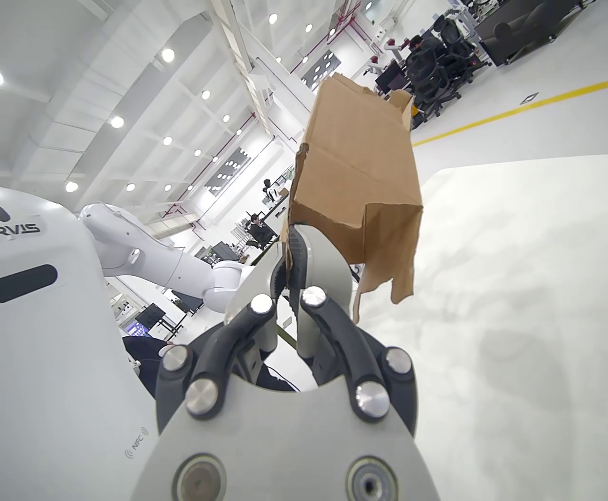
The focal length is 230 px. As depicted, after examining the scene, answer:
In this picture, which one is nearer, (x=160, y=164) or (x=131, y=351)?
(x=131, y=351)

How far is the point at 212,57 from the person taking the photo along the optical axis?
432.0 cm

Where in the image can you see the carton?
(356, 170)

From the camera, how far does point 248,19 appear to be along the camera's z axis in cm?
395.3

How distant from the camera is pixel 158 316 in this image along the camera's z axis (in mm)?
4476

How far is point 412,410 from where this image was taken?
57 millimetres

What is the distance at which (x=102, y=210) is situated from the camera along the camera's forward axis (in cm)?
43.4

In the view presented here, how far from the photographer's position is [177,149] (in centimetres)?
567.9

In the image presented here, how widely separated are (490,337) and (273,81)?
610.0cm

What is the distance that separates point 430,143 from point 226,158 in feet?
17.211

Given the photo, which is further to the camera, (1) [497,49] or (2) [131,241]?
(1) [497,49]

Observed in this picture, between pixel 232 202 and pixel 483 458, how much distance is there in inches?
253.67

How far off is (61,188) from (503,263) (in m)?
5.691

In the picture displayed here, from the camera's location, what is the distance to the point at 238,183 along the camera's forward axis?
631.6 cm

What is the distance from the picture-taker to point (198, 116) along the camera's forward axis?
17.812 feet

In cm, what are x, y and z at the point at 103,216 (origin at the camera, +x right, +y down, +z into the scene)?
(-35.2, -5.4, 42.7)

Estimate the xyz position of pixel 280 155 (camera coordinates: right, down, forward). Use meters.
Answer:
(-0.282, -2.511, 6.393)

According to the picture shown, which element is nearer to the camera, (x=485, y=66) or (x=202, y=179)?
(x=485, y=66)
